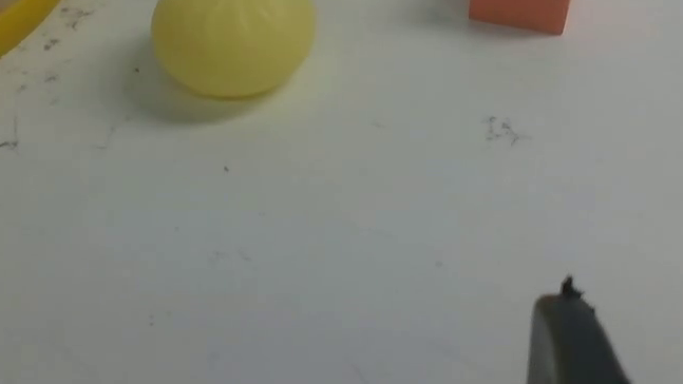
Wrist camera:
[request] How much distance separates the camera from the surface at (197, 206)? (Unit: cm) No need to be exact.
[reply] 29 cm.
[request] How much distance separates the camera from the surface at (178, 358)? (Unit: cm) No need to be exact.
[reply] 25 cm.
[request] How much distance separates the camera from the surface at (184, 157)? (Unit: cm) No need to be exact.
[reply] 30 cm.
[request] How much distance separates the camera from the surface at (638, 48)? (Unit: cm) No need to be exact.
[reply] 34 cm.
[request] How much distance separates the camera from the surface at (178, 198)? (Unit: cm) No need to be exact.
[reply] 29 cm.
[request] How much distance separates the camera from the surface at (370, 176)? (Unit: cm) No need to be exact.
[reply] 30 cm.
